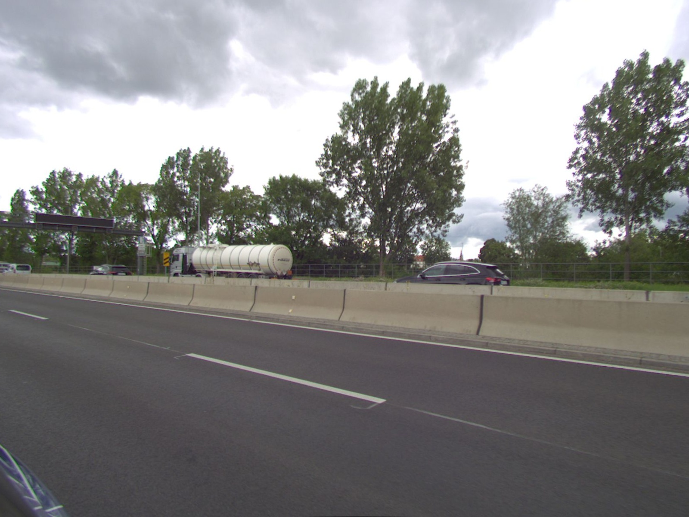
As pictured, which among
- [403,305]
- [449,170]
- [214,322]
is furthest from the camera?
[449,170]

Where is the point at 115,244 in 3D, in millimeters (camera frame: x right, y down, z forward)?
(-39304, -2402, 75353)

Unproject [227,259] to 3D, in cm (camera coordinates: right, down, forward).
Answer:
(-893, 6, 3332)

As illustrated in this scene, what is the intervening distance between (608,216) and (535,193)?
6.70 metres

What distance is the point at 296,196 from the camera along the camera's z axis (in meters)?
45.6

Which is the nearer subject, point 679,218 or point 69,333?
point 69,333

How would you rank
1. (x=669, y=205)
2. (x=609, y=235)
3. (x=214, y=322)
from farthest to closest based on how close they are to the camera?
(x=609, y=235) → (x=669, y=205) → (x=214, y=322)

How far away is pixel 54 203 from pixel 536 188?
8398cm

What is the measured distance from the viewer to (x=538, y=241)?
3240 centimetres

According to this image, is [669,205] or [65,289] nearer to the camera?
[65,289]

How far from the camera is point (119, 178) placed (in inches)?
2959

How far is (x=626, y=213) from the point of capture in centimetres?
2772

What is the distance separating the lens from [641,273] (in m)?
28.1

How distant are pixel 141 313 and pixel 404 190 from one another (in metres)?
27.4

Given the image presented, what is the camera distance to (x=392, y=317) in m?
9.24

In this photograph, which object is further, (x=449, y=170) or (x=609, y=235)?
(x=449, y=170)

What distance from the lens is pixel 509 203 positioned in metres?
36.1

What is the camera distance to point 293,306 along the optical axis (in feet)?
37.5

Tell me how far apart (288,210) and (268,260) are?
1574 centimetres

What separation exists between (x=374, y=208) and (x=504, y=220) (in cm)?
1182

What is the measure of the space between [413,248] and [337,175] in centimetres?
948

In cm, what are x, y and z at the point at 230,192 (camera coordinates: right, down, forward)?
(-1378, -779, 5270)

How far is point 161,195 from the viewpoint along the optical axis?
5837 cm
